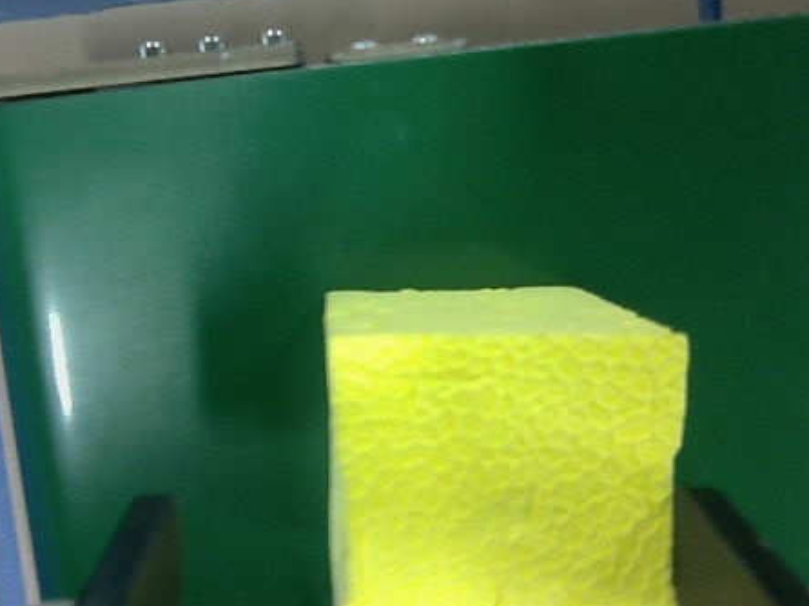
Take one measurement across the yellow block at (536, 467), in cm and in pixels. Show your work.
True size ≈ 5.9 cm
Opposite edges: (329, 467), (675, 467)
Size in pixels = 675 - 329 = 346 px
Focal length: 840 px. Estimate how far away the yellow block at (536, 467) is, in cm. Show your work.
Distance from the camera = focal length * true size / size in pixels = 840 * 5.9 / 346 = 14.3 cm
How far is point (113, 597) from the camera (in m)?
0.112
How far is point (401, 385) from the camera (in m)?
0.143
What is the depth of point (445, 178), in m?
0.195
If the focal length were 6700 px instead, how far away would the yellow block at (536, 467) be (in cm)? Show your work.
Distance from the camera = focal length * true size / size in pixels = 6700 * 5.9 / 346 = 114.2 cm
